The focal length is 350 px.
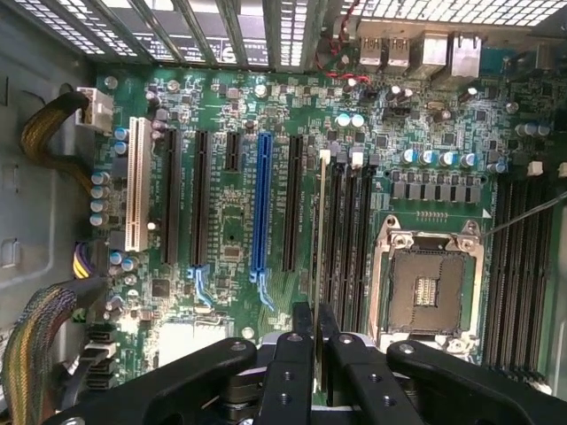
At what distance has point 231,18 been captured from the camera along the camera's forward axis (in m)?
0.170

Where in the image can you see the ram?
(319,258)

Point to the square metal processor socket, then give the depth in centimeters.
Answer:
(427, 288), 23.9 centimeters

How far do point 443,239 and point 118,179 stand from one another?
0.223 metres

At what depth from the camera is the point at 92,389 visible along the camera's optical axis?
0.760 ft

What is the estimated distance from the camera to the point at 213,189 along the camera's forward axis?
23.4cm

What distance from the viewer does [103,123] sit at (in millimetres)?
218

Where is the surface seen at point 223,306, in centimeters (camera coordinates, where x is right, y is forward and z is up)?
(-4.0, 23.8, -6.2)

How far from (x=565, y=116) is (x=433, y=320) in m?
0.165

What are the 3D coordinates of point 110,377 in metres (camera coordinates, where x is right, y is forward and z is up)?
(-0.117, 0.234, -0.109)

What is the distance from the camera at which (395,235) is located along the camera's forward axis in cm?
23.2

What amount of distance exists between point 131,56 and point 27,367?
0.180 m

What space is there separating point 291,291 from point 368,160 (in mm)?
101

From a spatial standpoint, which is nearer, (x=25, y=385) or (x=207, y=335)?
(x=25, y=385)

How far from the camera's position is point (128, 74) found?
0.750ft

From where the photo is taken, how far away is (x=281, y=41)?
0.604ft

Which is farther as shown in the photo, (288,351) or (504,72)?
(504,72)

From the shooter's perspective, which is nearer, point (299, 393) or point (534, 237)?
point (299, 393)

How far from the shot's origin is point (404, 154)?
22.6 cm
